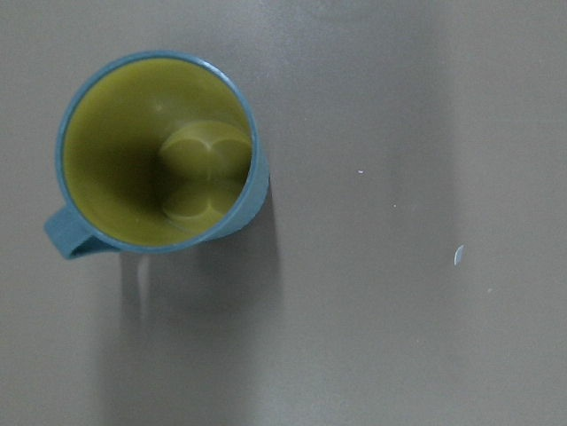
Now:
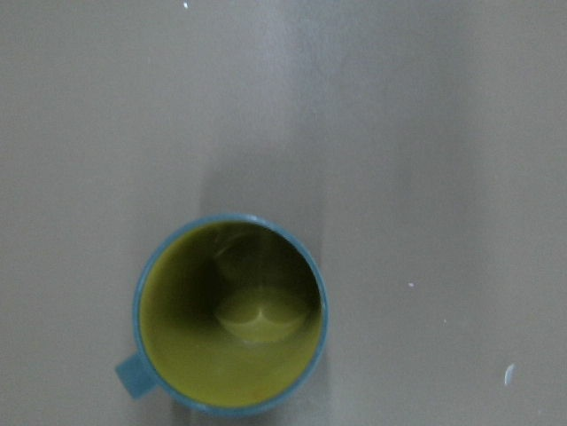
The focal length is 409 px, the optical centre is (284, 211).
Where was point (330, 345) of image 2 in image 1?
[282, 235]
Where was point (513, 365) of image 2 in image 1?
[463, 246]
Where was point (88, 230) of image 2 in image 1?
[30, 130]
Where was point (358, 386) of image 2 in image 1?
[310, 274]
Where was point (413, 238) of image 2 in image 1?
[362, 124]
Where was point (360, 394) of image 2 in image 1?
[312, 282]
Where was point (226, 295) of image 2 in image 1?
[175, 189]
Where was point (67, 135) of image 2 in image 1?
[6, 34]
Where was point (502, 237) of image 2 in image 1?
[450, 120]
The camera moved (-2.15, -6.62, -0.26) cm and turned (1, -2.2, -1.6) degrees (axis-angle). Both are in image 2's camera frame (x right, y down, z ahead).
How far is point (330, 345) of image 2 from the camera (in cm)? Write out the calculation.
Same point in image 1: (282, 235)
Lens distortion: small
With the camera's turn undone = (282, 235) rotated by (-1, 2.2, 1.6) degrees = (297, 242)
Parallax in y = 242 − 345 = -103 px
Pixels from centre = 242 − 211 = 31 px
Depth = (focal length × move down − pixels from centre × move ahead) / parallax = (409 × (-6.62) − 31 × (-0.26)) / (-103) = (-2707.58 − (-8.06)) / (-103) = -2699.52 / (-103) = 26.2 cm
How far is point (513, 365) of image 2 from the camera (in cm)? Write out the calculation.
Same point in image 1: (463, 246)
Lens distortion: small
With the camera's turn undone = (463, 246) rotated by (-1, 2.2, 1.6) degrees = (481, 259)
Parallax in y = 259 − 365 = -106 px
Pixels from centre = 259 − 211 = 48 px
Depth = (focal length × move down − pixels from centre × move ahead) / parallax = (409 × (-6.62) − 48 × (-0.26)) / (-106) = (-2707.58 − (-12.48)) / (-106) = -2695.1 / (-106) = 25.4 cm
